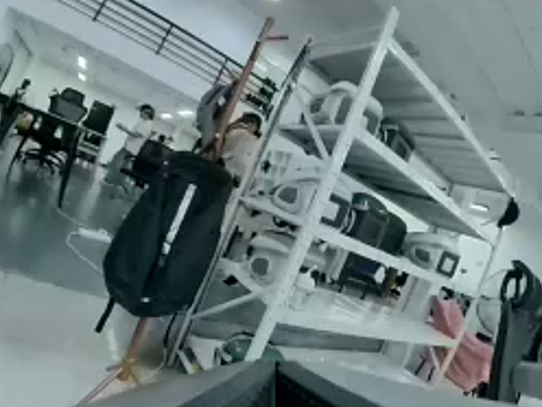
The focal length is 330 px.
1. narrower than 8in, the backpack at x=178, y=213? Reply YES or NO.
NO.
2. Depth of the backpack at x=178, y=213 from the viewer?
113.2cm.
